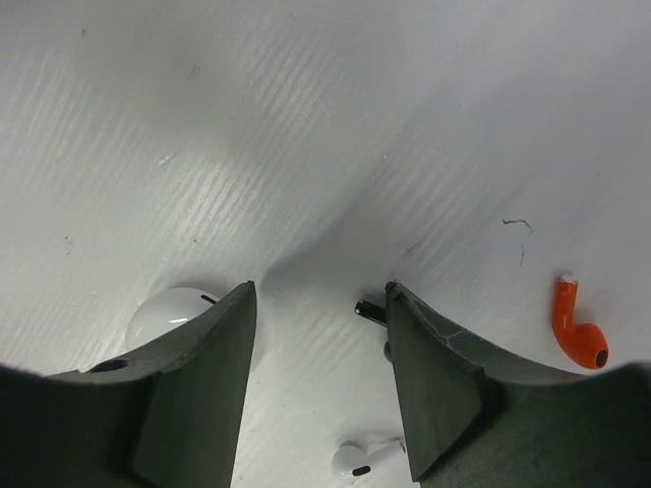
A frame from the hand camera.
<question>What's the depth of the orange-red earbud seen at (578, 332) in this frame? Give it in metres.</question>
<answer>0.138 metres</answer>
<question>Is it the white earbud seen at (358, 460) or the spot at pixel (177, 415) that's farther from the camera?</question>
<answer>the white earbud seen at (358, 460)</answer>
<question>Depth reading at the black earbud seen at (370, 308)? Give it in metres.</question>
<answer>0.153 metres</answer>
